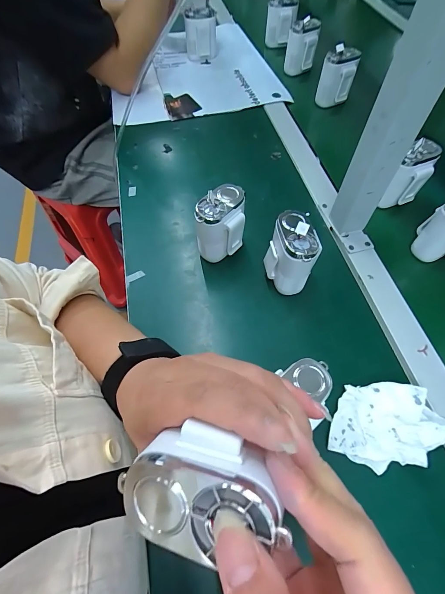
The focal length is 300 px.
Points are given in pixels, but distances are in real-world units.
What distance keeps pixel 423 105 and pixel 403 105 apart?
0.02 metres

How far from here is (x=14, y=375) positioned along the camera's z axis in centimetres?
18.1

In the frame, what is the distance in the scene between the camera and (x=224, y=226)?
0.35m

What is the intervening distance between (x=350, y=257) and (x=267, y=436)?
347mm

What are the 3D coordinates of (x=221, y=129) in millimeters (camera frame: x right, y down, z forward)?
(-2, -321, 582)

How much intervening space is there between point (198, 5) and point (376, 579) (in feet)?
2.91

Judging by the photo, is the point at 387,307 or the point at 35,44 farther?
the point at 35,44

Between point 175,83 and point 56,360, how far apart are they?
761 mm

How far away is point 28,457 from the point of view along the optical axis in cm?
16.2

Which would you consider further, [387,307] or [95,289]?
[387,307]

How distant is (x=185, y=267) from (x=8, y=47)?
0.56 m

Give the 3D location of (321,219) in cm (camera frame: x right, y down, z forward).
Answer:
(14.7, -11.5, 45.0)

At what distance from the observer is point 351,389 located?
1.011 ft

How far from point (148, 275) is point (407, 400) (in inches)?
13.04

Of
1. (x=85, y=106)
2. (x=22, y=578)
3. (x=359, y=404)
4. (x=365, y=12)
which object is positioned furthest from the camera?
(x=365, y=12)

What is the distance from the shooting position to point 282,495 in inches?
4.56

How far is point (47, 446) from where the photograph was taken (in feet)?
0.56

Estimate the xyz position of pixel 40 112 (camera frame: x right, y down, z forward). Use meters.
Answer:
(-0.399, -0.403, 0.661)

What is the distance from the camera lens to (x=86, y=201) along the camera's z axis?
0.81 meters

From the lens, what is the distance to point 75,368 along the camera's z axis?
0.21 metres

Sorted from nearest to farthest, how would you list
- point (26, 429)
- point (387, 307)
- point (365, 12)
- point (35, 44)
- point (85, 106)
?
point (26, 429)
point (387, 307)
point (35, 44)
point (85, 106)
point (365, 12)

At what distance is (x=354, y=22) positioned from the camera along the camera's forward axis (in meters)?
1.14

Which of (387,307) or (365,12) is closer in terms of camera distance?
(387,307)
